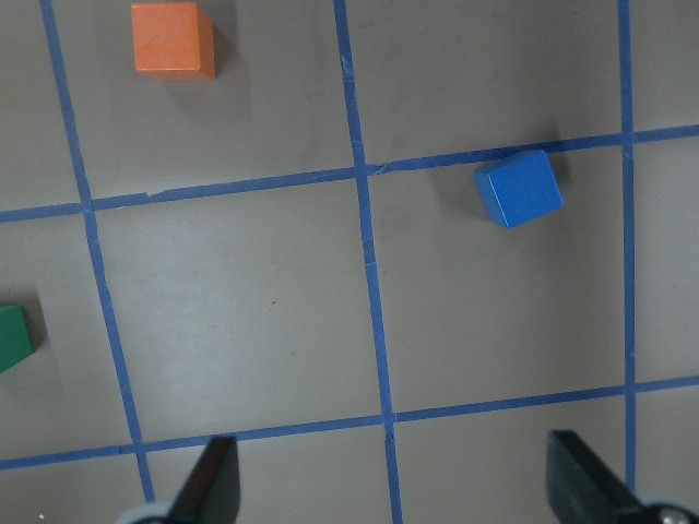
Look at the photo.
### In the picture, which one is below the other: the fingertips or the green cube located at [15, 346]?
the fingertips

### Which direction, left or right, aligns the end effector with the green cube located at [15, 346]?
left

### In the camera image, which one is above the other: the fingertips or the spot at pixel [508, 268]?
the spot at pixel [508, 268]

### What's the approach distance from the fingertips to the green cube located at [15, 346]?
approximately 28.6 cm

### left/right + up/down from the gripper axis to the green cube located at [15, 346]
left by 31.3 cm, down by 5.0 cm

